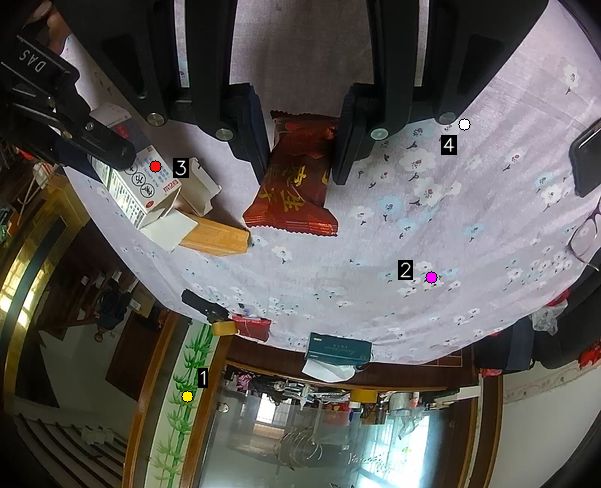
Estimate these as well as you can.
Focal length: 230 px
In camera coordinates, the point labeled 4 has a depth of 11.8 cm.
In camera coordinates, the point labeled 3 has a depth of 12.3 cm.
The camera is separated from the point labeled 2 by 25.5 cm.
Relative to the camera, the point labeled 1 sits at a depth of 74.6 cm.
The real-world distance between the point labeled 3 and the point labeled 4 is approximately 21.3 cm.
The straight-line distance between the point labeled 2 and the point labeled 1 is 104.5 cm.
